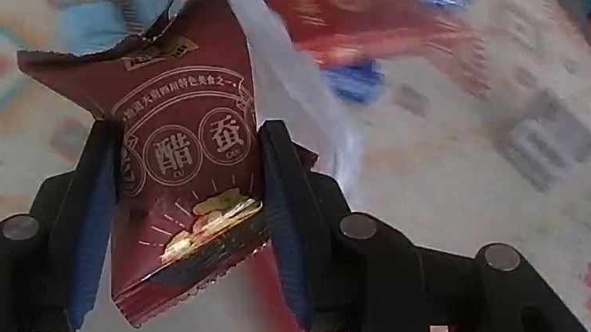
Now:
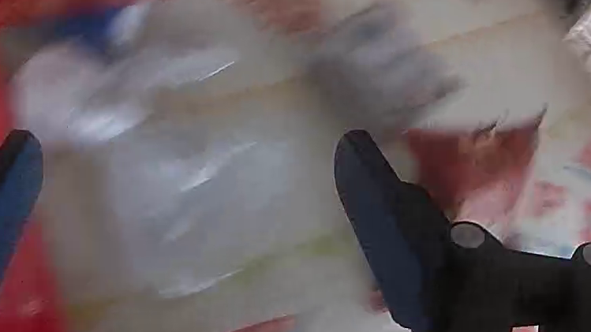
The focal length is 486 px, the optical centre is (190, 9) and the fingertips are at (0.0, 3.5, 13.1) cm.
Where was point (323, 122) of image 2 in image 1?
[508, 173]
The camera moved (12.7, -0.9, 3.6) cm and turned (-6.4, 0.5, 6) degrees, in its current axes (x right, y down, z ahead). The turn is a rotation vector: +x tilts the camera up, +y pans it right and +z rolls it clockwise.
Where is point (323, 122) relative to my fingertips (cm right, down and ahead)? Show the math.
Match in image 1: (508, 173)
Lens distortion: too large to triangulate
Depth by eye ≈ 20.4 cm
Right of the camera ≈ 5.9 cm
Down from the camera ≈ 5.0 cm
From the fingertips = (right, down, depth) - fingertips = (5.9, 5.0, 20.4) - (0.0, 3.5, 13.1) = (5.9, 1.5, 7.3) cm
Between the fingers? no
